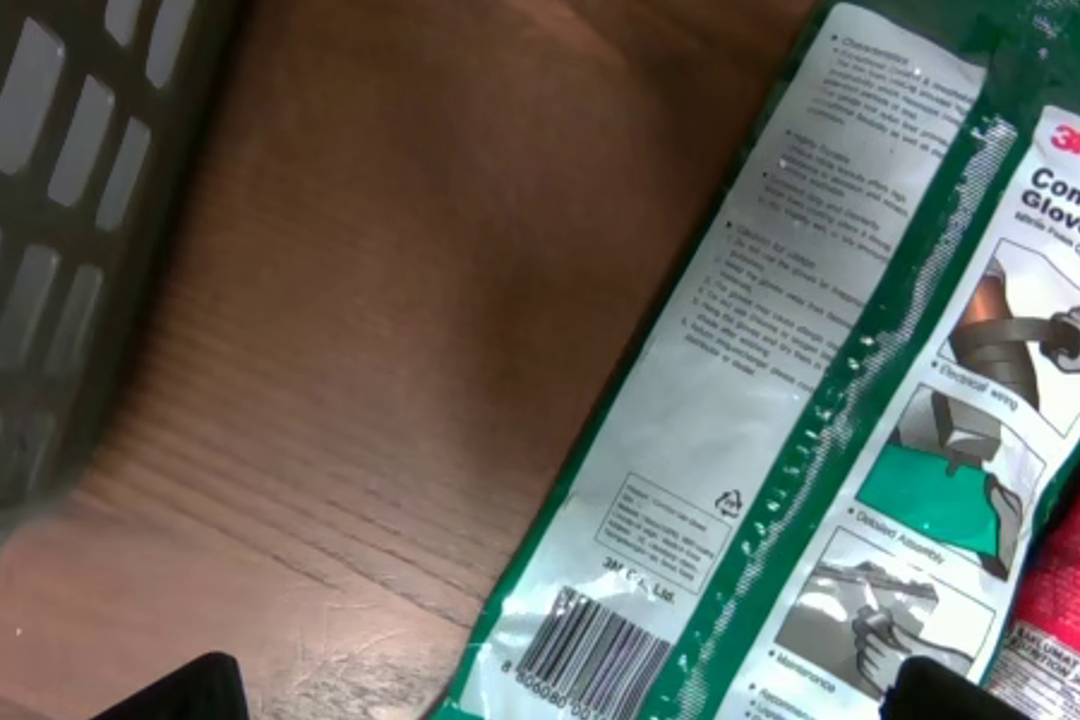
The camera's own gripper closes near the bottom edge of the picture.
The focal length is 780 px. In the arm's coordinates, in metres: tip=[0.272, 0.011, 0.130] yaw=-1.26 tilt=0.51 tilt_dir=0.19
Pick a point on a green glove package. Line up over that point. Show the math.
Green glove package: pixel (999, 159)
Spot straight below the gripper: (519, 568)
Gap right in the picture ≈ 0.136 m
Gap up in the picture ≈ 0.119 m
Picture right, in the arm's axes = (cos(yaw), sin(yaw)) = (cos(-1.26), sin(-1.26)) = (0.306, -0.952)
Picture up, in the arm's axes = (-sin(yaw), cos(yaw)) = (0.952, 0.306)
Move = gap right * picture right + gap up * picture up = 0.136 * (0.306, -0.952) + 0.119 * (0.952, 0.306) = (0.155, -0.093) m
Goal = tip + move = (0.272, 0.011) + (0.155, -0.093) = (0.427, -0.082) m
Length of the move = sqrt(0.155^2 + (-0.093)^2) = 0.181 m
Lined up to begin with (within 0.02 m)? 0.181 >= 0.02, so no
